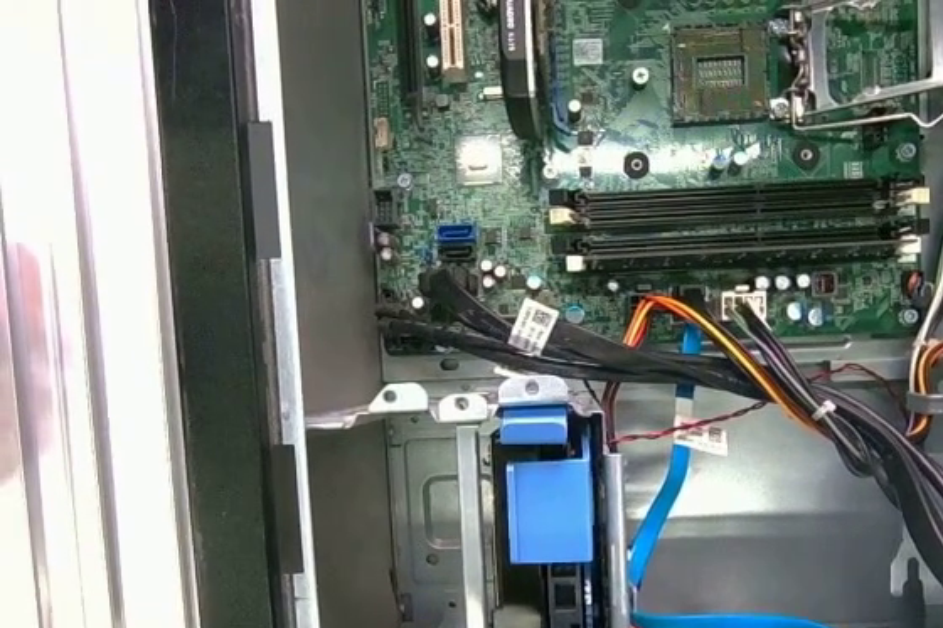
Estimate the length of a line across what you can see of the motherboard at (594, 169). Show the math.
Physical size ≈ 24.8 cm
Edges: (372, 169), (920, 169)
Size in pixels = 920 - 372 = 548 px
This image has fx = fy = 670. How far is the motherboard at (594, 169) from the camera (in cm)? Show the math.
Depth = focal length · physical size / size in pixels = 670 · 24.8 / 548 = 30.3 cm
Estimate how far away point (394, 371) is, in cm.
32.4
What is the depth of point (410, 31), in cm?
29.9
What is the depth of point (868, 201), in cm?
29.2
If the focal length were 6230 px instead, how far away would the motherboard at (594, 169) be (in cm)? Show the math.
Depth = focal length · physical size / size in pixels = 6230 · 24.8 / 548 = 281.9 cm
